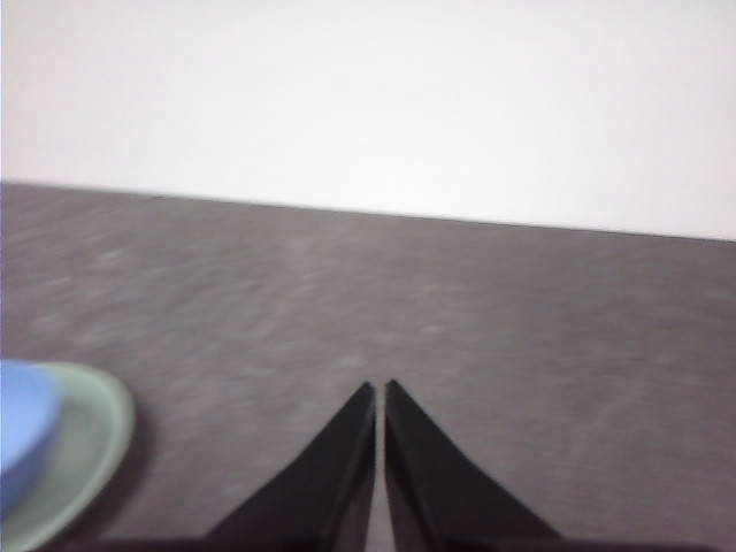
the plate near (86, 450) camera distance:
36 cm
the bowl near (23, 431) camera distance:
36 cm
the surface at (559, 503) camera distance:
34 cm
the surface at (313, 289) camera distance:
58 cm
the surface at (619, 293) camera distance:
58 cm
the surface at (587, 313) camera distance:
54 cm
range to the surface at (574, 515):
34 cm
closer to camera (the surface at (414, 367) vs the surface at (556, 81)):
The surface at (414, 367)
